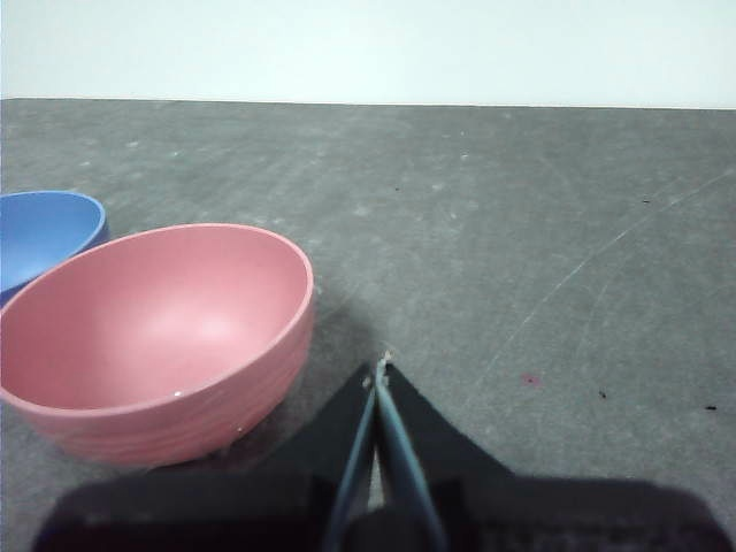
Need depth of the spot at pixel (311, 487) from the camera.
2.2 in

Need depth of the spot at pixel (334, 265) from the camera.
15.8 in

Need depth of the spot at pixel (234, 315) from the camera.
12.4 in

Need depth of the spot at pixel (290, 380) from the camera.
9.5 in

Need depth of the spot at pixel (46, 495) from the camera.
9.7 in

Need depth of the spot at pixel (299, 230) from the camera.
17.7 in

